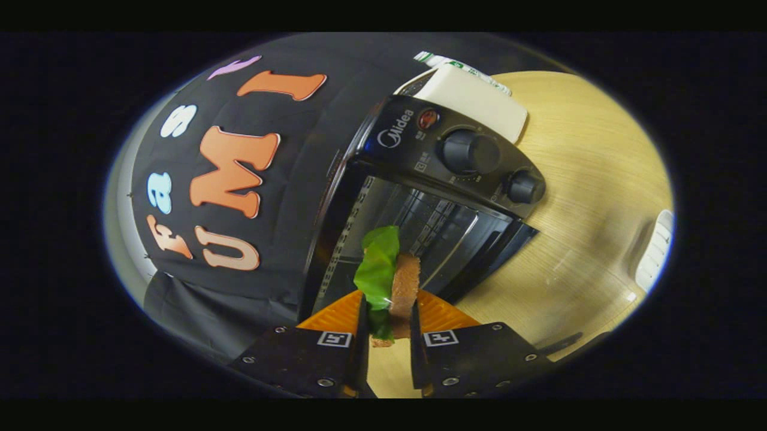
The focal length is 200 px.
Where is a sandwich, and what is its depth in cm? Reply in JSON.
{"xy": [390, 325], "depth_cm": 11.0}
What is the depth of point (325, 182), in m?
0.605
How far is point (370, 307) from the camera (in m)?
0.115
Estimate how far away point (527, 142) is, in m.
0.172
